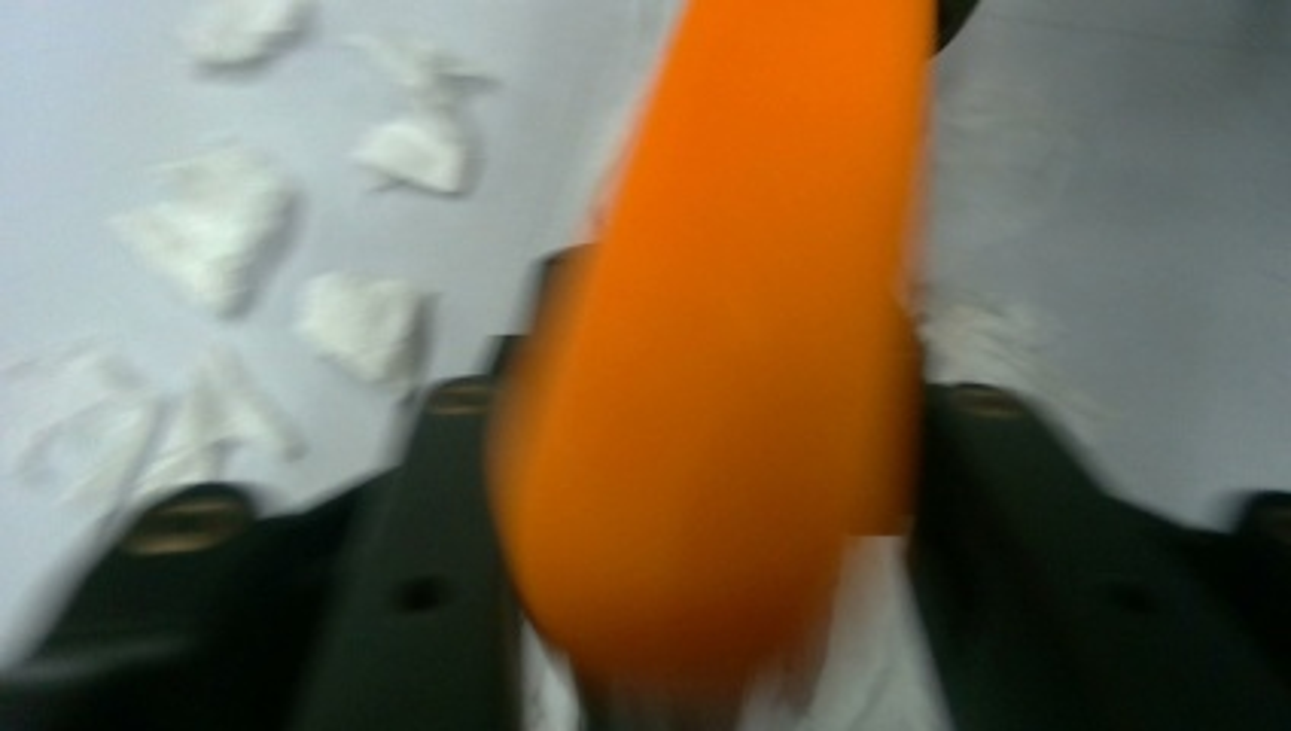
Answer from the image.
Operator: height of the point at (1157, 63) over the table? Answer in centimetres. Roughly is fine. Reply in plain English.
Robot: Measured up from the table, the point at (1157, 63) is at 0 cm.
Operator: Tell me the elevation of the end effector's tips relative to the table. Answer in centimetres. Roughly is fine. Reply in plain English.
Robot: The tool tip's height over the table is 7 cm.
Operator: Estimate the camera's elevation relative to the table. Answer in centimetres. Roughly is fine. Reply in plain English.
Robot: The camera is 17 cm above the table.
